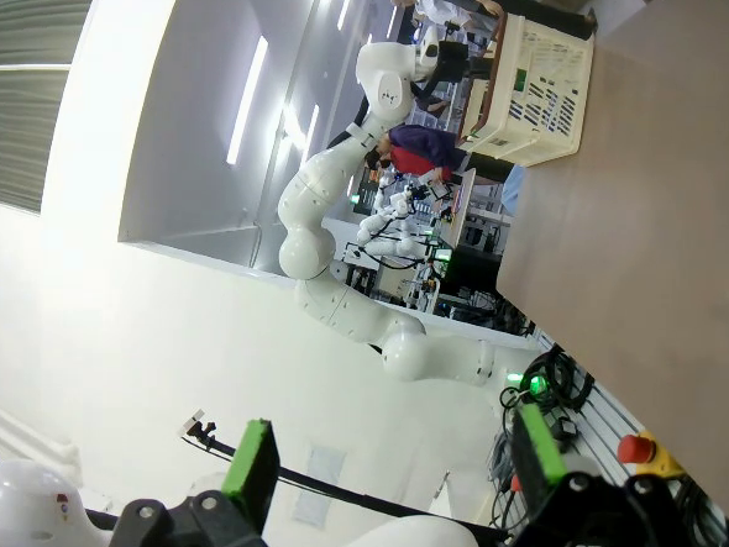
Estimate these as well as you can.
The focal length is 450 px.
distance from camera to the spot at pixel (560, 80)? Answer: roughly 2.5 ft
Pick the nearer of the spot at pixel (67, 264) and the red button @ (638, 446). Answer: the red button @ (638, 446)
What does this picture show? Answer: A sideways view of a robotics lab, with a white robot arm, a basket on a brown tabletop, and a gripper with green pads in the foreground.
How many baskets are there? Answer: Just one
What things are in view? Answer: Robot arms, basket, brown table, green-padded gripper, black cables, red button, people, ceiling lights
what depth is the spot at pixel (686, 166) at Answer: roughly 1.4 ft
